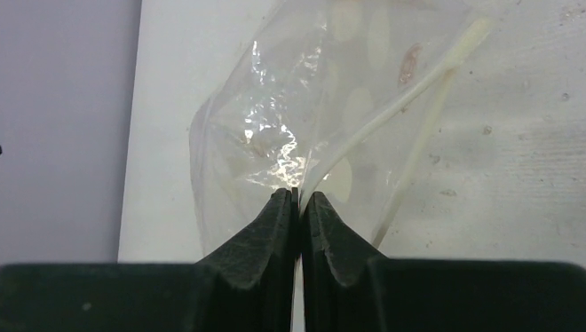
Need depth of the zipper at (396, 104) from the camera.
The zipper at (396, 104) has a depth from the camera of 26.9 centimeters.
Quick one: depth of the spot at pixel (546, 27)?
The depth of the spot at pixel (546, 27) is 20.4 centimeters.
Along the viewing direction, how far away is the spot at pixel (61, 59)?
The camera sees the spot at pixel (61, 59) at a depth of 65.1 centimeters.
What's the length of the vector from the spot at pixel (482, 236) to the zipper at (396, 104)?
Measured in 3D, the distance from the spot at pixel (482, 236) to the zipper at (396, 104) is 10.4 centimeters.
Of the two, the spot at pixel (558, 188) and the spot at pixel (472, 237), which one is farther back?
Comparing the spot at pixel (558, 188) with the spot at pixel (472, 237), the object at greater depth is the spot at pixel (472, 237).
